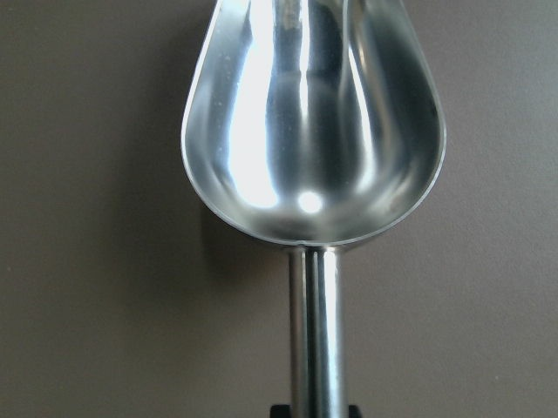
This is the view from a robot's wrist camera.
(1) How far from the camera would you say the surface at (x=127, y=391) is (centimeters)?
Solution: 17.5 centimeters
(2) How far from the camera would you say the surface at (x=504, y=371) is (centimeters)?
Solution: 17.5 centimeters
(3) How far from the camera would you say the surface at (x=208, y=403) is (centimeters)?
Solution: 17.4 centimeters
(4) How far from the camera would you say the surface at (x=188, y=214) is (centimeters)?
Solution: 18.7 centimeters
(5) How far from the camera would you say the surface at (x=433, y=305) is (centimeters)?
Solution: 17.9 centimeters
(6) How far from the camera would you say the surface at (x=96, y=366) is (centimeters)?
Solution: 17.7 centimeters
